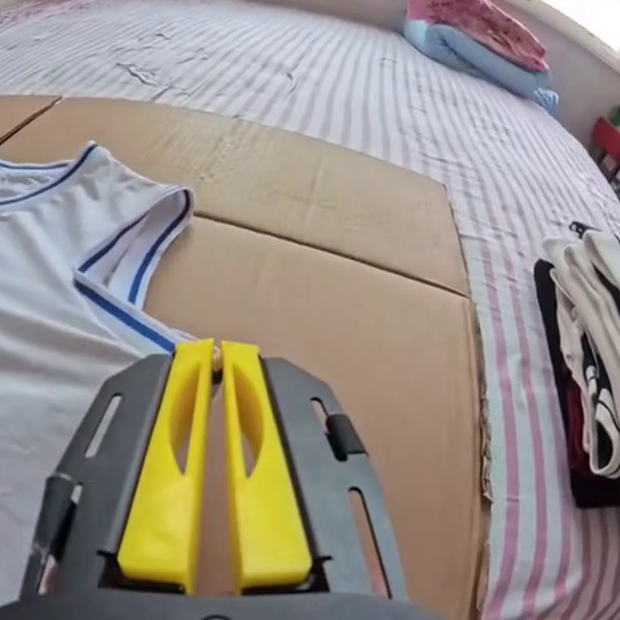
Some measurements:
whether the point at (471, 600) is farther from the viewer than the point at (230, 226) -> no
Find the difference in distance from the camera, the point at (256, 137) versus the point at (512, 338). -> 3.7 in
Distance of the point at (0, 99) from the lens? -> 18.3 in
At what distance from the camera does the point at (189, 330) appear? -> 10.8 in
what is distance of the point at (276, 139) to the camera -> 19.7 in
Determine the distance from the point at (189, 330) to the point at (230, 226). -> 5.2 in
